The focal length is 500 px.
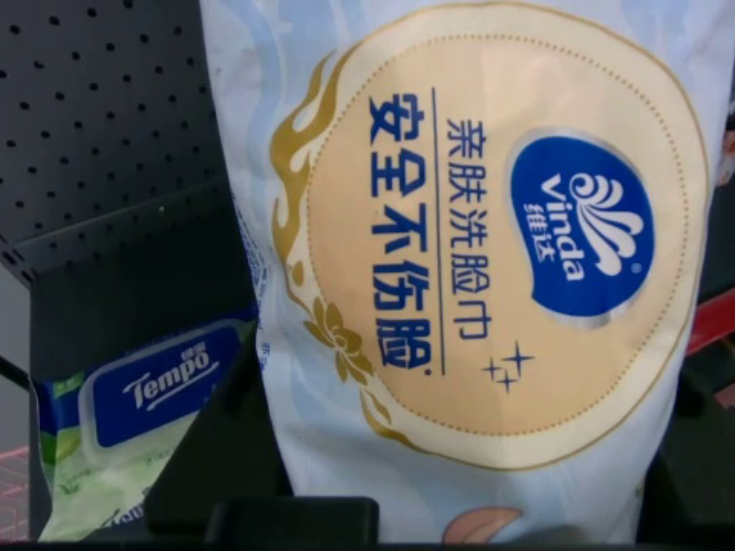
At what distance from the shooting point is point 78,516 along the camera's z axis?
28.3 centimetres

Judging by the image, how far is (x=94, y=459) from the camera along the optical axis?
29.0cm

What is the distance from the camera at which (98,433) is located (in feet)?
0.978

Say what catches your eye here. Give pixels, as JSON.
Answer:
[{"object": "similar crinkly pack", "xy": [499, 230]}]

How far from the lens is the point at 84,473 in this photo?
0.944 feet

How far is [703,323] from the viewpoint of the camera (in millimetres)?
387

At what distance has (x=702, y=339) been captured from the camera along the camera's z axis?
0.395 meters

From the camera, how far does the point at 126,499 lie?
29.0 cm

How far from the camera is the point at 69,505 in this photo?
0.926ft
